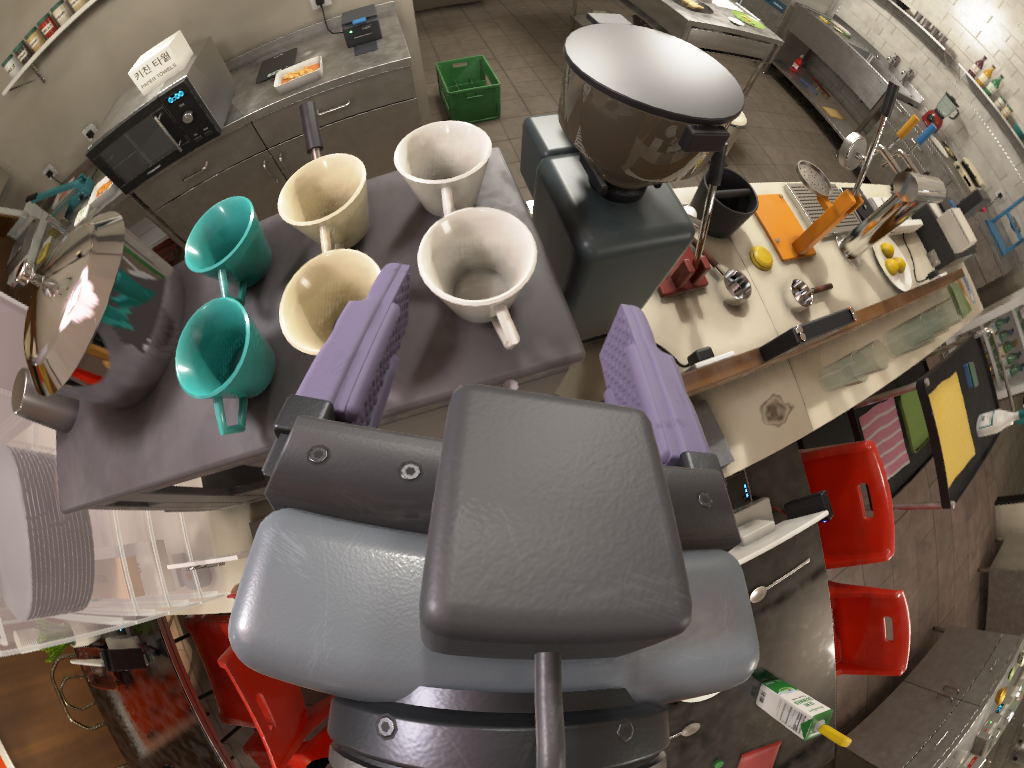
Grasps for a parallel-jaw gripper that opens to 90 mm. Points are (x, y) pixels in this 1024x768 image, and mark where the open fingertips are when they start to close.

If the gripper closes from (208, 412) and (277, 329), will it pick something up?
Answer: Yes

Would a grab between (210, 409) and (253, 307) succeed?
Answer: Yes

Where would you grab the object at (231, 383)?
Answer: [[210, 409], [255, 307]]

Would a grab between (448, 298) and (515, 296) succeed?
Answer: No

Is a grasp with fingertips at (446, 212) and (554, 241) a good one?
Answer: No

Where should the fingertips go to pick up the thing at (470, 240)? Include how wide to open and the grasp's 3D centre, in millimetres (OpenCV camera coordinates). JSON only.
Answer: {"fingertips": [[425, 305], [538, 290]], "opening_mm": 90, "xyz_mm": [-24, -68, 302]}

